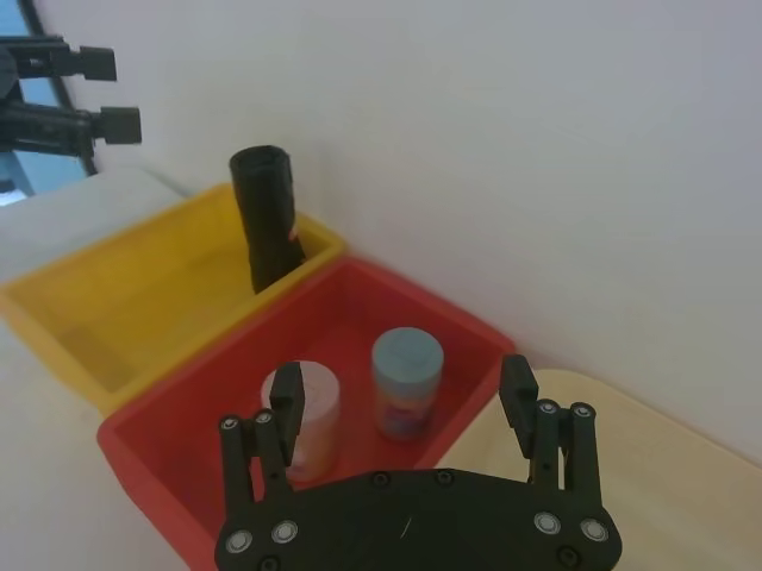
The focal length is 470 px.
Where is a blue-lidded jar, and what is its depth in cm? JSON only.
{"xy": [408, 357], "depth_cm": 31.9}
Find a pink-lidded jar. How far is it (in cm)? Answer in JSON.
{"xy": [316, 451], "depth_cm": 30.4}
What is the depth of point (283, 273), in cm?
41.5
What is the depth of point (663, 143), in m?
0.231
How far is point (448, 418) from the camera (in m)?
0.368
